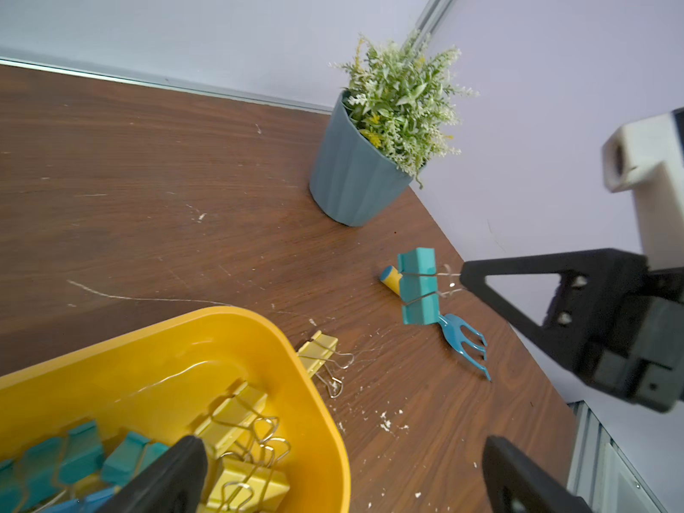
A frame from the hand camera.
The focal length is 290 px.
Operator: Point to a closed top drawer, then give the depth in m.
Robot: I can't find the closed top drawer in this picture.
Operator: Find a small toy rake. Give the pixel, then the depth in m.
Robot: (x=464, y=340), 0.42 meters
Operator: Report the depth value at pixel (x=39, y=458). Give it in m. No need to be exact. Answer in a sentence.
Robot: From the viewpoint of this photo, pixel (x=39, y=458) is 0.16 meters away.
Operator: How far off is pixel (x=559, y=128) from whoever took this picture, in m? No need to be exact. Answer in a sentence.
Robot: Along the camera's viewing axis, pixel (x=559, y=128) is 0.49 meters out.
